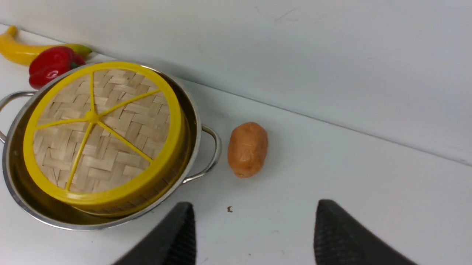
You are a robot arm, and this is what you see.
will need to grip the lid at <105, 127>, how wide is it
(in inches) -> 8.6 inches
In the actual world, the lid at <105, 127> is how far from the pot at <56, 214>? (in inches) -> 5.3 inches
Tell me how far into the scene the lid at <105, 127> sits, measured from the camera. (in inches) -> 18.0 inches
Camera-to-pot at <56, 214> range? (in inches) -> 17.8 inches
